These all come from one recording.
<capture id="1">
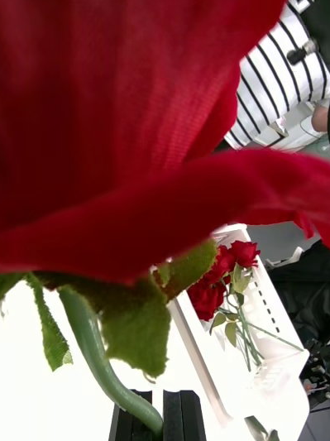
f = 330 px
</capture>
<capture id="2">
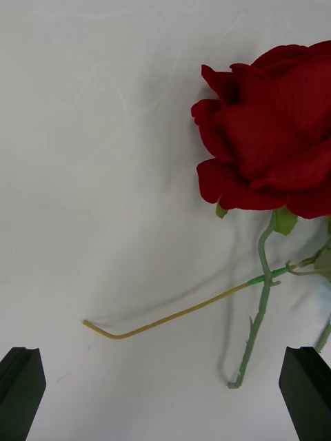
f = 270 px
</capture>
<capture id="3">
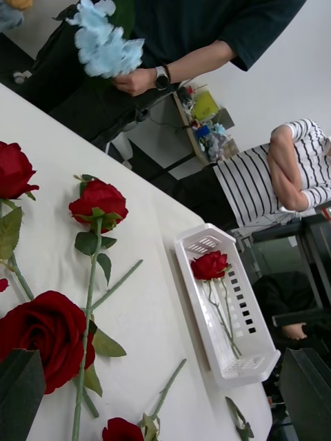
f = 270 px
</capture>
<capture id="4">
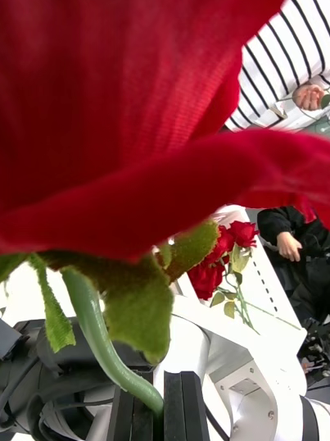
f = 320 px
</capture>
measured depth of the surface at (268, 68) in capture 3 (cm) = 237
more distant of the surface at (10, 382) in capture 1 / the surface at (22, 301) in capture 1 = surface at (22, 301) in capture 1
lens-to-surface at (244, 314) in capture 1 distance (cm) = 85
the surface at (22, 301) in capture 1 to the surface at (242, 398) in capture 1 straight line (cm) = 49
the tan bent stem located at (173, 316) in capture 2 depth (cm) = 23
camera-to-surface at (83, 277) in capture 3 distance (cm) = 40
